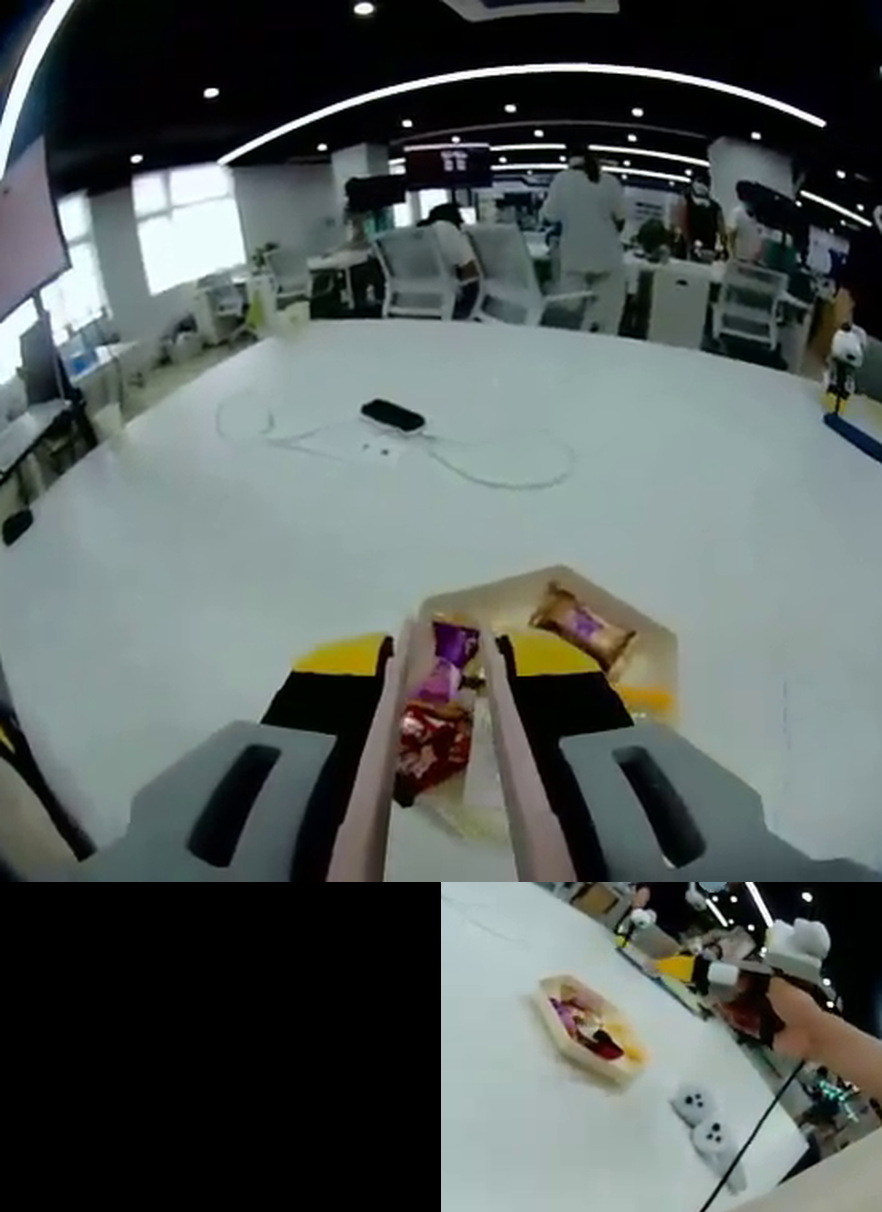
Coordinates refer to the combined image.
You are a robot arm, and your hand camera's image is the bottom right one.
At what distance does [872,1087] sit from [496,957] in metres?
0.528

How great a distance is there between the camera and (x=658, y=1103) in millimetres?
522

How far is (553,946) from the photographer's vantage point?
67.9 cm

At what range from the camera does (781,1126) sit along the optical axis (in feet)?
4.053

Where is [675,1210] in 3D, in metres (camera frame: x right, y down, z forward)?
(0.018, 0.193, 0.350)

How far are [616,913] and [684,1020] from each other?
3.793 metres

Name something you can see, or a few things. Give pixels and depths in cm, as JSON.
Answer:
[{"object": "container", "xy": [587, 1026], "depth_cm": 46.9}]

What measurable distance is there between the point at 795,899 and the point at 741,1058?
398.9 centimetres

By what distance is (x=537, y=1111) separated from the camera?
0.299 meters

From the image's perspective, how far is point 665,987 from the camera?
53.42 inches

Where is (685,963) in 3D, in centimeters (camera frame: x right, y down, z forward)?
(2.8, -9.3, 35.7)

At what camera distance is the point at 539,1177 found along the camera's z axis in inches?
9.63

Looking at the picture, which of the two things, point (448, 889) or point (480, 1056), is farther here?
point (448, 889)

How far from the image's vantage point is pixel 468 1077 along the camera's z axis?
0.257 meters

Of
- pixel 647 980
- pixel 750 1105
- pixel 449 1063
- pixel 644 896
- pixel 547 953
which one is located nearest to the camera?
pixel 449 1063

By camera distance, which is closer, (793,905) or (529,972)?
(529,972)

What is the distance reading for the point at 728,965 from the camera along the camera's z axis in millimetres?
337

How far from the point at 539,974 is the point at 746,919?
5375 millimetres
